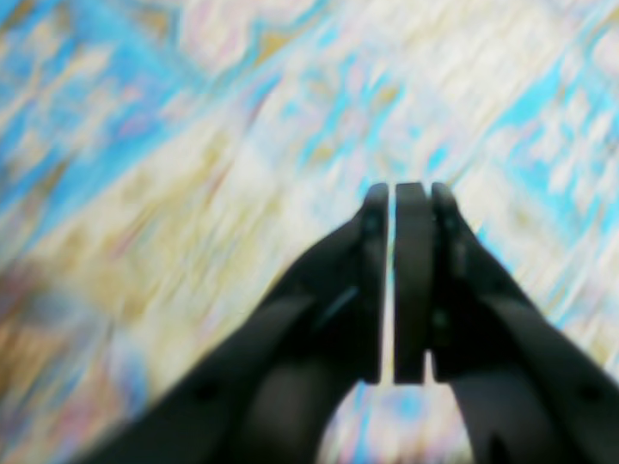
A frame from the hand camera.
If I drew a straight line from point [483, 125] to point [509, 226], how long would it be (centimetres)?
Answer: Somewhere around 5.3 centimetres.
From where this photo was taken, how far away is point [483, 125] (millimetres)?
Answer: Depth: 225 millimetres.
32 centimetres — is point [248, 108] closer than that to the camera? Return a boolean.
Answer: true
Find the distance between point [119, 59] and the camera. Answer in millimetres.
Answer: About 210 millimetres from the camera.
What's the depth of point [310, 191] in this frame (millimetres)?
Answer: Roughly 208 millimetres from the viewpoint.
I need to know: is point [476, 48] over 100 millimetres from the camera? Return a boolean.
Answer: true
